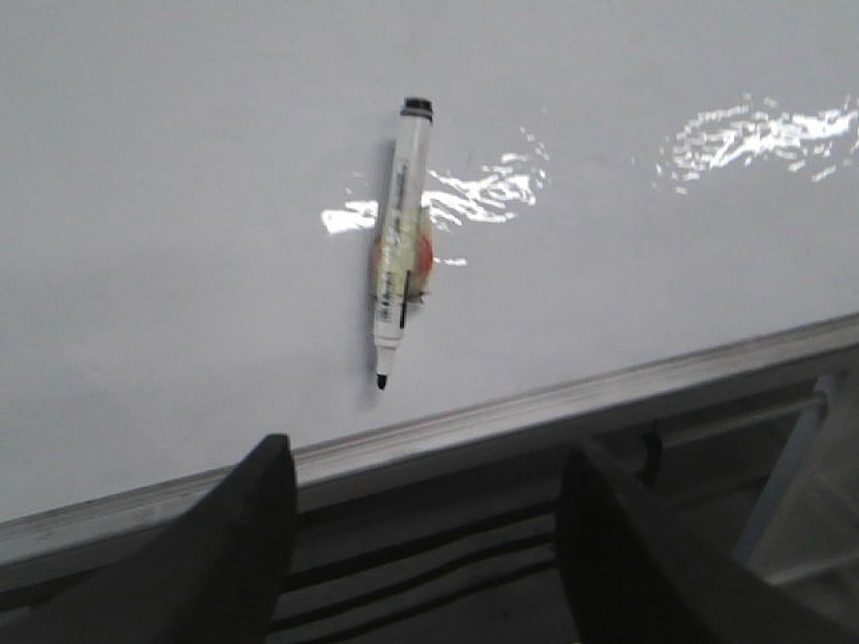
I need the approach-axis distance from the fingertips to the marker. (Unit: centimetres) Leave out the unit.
19.2
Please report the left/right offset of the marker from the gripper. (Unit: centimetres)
1.2 left
